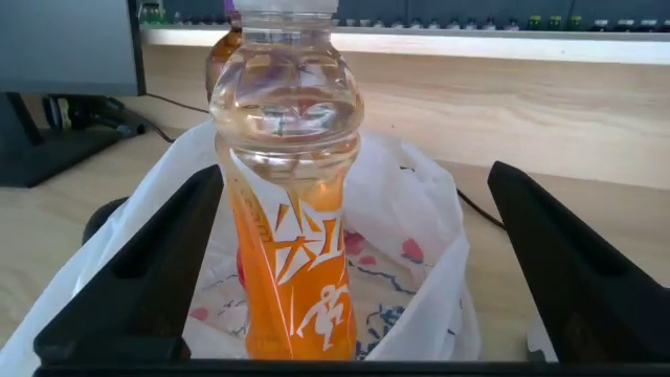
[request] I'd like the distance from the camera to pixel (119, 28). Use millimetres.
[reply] 415 millimetres
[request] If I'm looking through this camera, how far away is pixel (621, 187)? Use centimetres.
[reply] 44.6 centimetres
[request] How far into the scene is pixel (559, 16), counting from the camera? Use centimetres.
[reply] 161.5 centimetres
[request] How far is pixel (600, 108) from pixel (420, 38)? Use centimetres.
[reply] 25.0 centimetres
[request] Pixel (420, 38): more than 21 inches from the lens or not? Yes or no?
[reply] no
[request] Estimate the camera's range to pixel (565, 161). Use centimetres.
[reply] 46.4 centimetres
